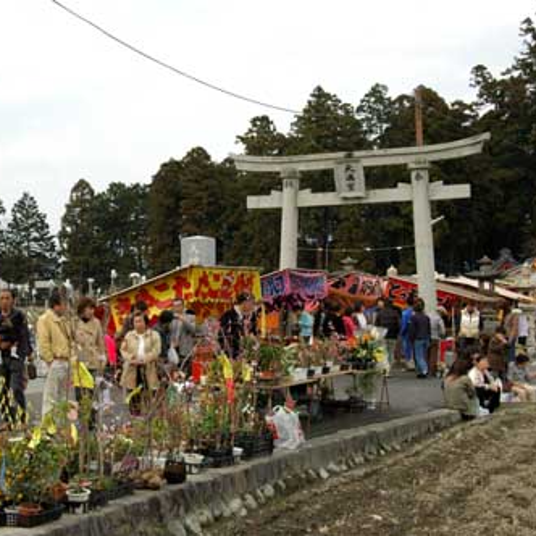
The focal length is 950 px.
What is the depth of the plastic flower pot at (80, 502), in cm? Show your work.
Opposite edges: (66, 501), (90, 501)
Physical size ≈ 16.3 cm
Size in the image = 90 − 66 = 24 px
Distance from the camera = focal length × physical size ÷ size in the image = 950 × 16.3 ÷ 24 = 645.2 cm
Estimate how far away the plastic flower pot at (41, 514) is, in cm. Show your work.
Opposite edges: (18, 522), (64, 509)
Physical size ≈ 31.0 cm
Size in the image = √((64 − 18)² + (522 − 509)²) = 48 px
Distance from the camera = focal length × physical size ÷ size in the image = 950 × 31.0 ÷ 48 = 613.5 cm
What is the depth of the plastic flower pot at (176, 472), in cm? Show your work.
Opposite edges: (174, 459), (174, 484)
Physical size ≈ 20.4 cm
Size in the image = 484 − 459 = 25 px
Distance from the camera = focal length × physical size ÷ size in the image = 950 × 20.4 ÷ 25 = 775.2 cm
